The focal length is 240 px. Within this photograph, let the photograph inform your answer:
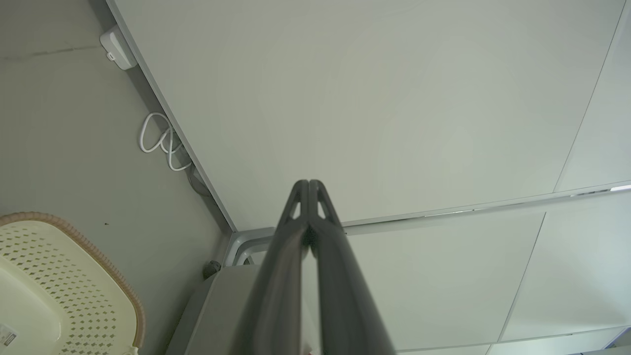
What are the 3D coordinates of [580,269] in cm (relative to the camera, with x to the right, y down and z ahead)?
(115.6, 43.8, 98.0)

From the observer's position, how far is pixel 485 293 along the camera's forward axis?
3.623ft

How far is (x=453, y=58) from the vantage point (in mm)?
591

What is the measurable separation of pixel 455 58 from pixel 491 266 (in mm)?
898

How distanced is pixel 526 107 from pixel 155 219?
1078 millimetres

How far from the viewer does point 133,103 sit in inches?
25.69

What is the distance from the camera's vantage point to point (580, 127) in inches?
26.40

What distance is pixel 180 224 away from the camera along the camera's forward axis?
2.477ft

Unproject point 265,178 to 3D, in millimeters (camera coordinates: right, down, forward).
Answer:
(-166, 28, 808)

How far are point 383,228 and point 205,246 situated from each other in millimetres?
662

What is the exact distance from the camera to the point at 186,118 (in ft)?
2.284

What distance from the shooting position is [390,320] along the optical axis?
123.9 cm

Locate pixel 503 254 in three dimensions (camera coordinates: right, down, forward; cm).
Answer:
(76.8, 34.7, 95.7)

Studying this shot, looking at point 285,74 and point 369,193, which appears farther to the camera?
point 369,193

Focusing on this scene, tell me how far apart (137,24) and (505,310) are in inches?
73.88

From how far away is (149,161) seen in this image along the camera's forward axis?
676 mm

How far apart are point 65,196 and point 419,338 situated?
5.597 ft

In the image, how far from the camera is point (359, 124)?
2.277 ft

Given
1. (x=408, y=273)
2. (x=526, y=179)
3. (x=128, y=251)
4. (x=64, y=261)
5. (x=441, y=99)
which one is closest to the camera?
(x=64, y=261)

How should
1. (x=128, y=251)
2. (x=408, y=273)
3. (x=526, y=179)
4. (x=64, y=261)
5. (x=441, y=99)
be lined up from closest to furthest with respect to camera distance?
1. (x=64, y=261)
2. (x=128, y=251)
3. (x=441, y=99)
4. (x=526, y=179)
5. (x=408, y=273)

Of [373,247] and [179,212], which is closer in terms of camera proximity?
[179,212]

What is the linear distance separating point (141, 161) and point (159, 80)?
0.227 metres

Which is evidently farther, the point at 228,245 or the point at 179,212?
the point at 228,245
